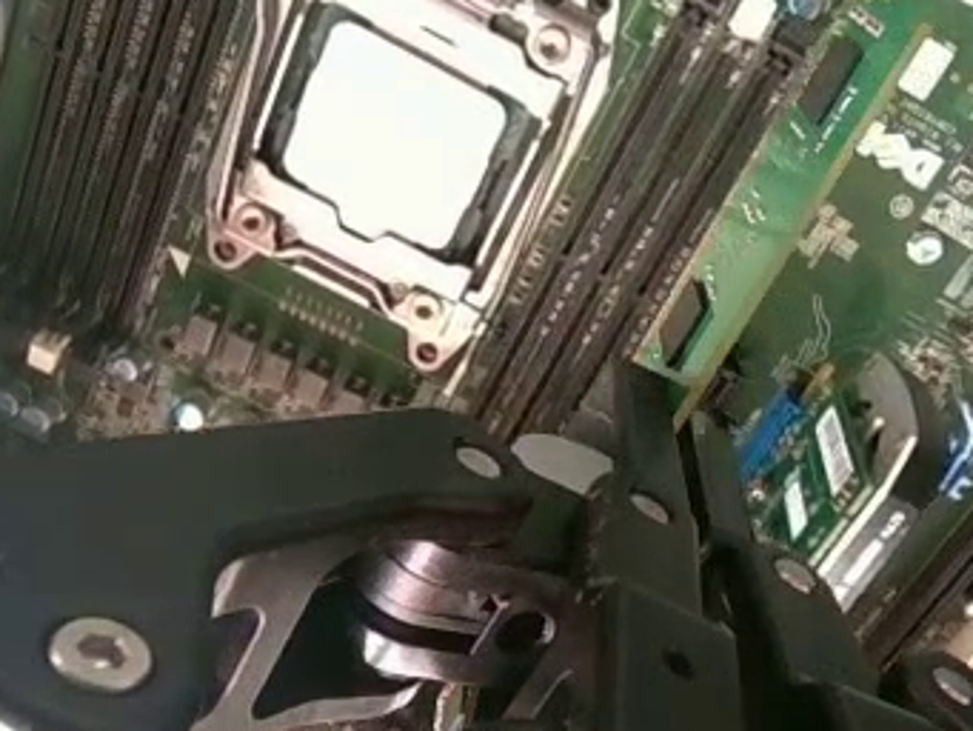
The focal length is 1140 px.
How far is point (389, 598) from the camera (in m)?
0.114
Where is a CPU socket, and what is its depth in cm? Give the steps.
Pixel: (418, 101)
Endpoints: (257, 36), (553, 190)
Span in the image = √((553 − 257)² + (190 − 36)²) = 334 px
Physical span ≈ 7.4 cm
Distance from the camera = focal length × physical span / span in the image = 1140 × 7.4 / 334 = 25.3 cm
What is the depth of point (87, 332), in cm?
28.8
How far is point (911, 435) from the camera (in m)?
0.220
